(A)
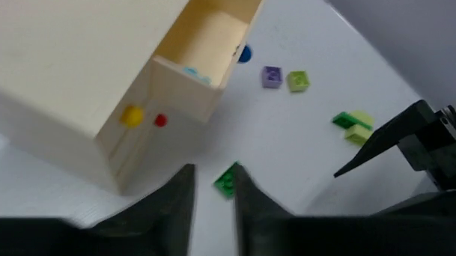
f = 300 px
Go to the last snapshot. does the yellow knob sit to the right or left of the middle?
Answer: left
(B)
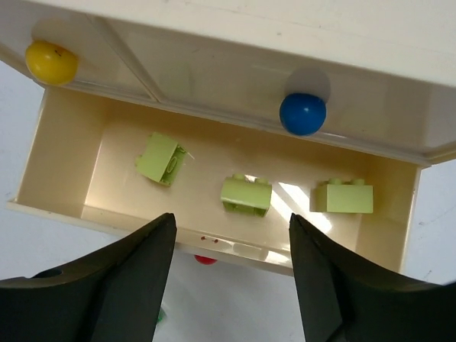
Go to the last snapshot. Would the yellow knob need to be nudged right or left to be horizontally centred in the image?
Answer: right
